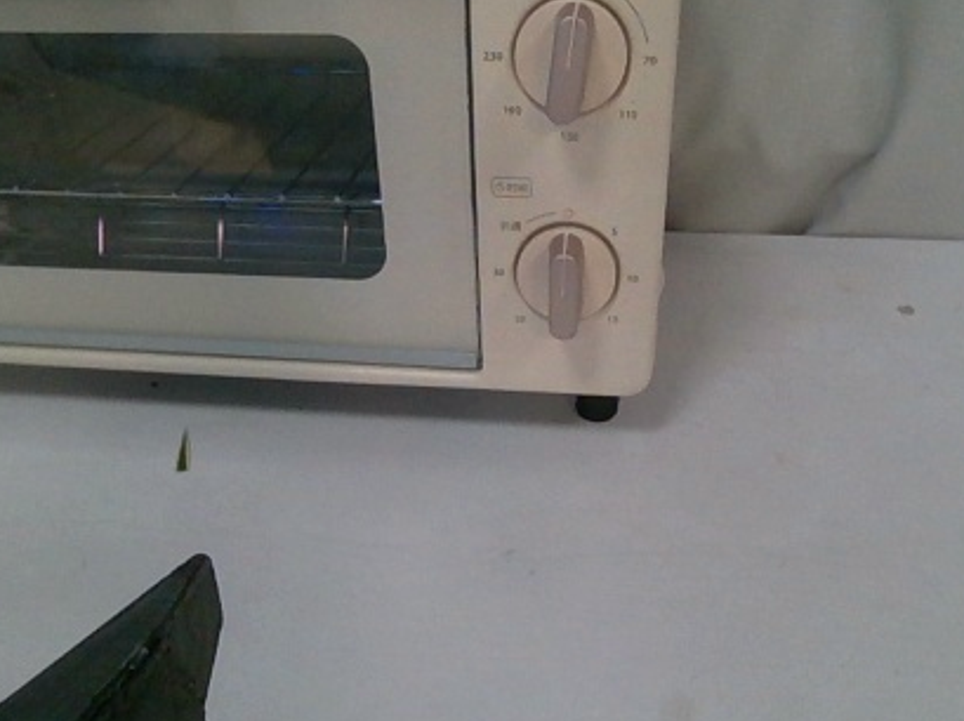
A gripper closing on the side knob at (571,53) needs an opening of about 3.6 centimetres.
